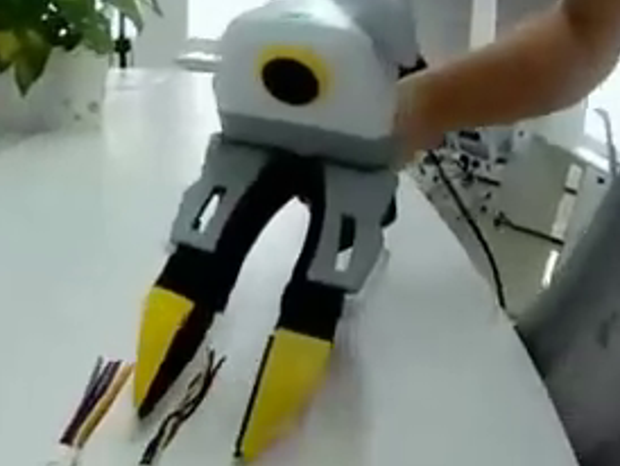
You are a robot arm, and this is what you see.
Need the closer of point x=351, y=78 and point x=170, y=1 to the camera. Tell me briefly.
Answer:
That's point x=351, y=78.
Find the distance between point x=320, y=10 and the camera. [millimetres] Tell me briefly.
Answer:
Point x=320, y=10 sits about 181 mm away.
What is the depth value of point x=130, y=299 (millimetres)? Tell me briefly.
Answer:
255 mm from the camera.
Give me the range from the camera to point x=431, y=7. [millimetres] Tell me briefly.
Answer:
Approximately 5021 mm.
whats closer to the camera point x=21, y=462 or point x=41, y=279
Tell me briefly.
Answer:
Point x=21, y=462 is closer to the camera.
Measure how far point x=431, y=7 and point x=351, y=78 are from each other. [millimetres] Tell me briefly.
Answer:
Straight line: 5676 mm.
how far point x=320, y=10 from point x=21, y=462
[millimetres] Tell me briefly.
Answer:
Around 213 mm.
